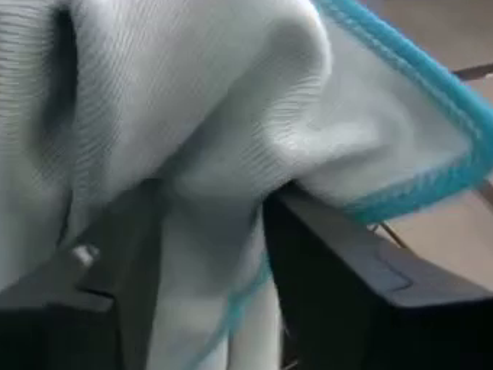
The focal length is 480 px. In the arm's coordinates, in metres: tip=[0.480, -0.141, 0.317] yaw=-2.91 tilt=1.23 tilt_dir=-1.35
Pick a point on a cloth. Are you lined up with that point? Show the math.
Cloth: pixel (167, 68)
Going straight down, the gripper lands at: (225, 204)
Offset right in the image: about -0.013 m
Offset up in the image: about 0.006 m
Image right, in the arm's axes = (cos(yaw), sin(yaw)) = (cos(-2.91), sin(-2.91)) = (-0.973, -0.230)
Image up, in the arm's axes = (-sin(yaw), cos(yaw)) = (0.230, -0.973)
Move = offset right * image right + offset up * image up = -0.013 * (-0.973, -0.230) + 0.006 * (0.230, -0.973) = (0.014, -0.003) m
Target = tip + move = (0.480, -0.141) + (0.014, -0.003) = (0.494, -0.144) m
Length of the move = sqrt(0.014^2 + (-0.003)^2) = 0.014 m
Lined up (within 0.02 m)? 0.014 < 0.02, so yes
